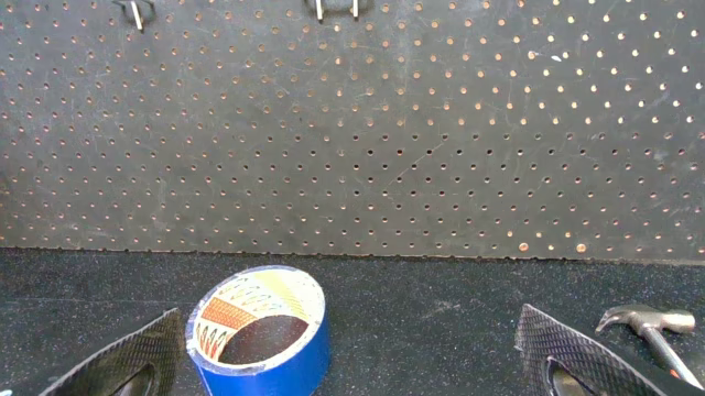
sideways offset of the tape roll seen at (258, 320) from fingertips: 79 mm to the left
fingertip approach distance the tape roll seen at (258, 320): 140 mm
the hammer seen at (637, 315) relative to gripper: 211 mm to the right, 127 mm down, 126 mm forward
forward distance from fingertips along the approach axis to the pegboard seen at (470, 128): 226 mm
the pegboard seen at (470, 128) horizontal side vs hand: right
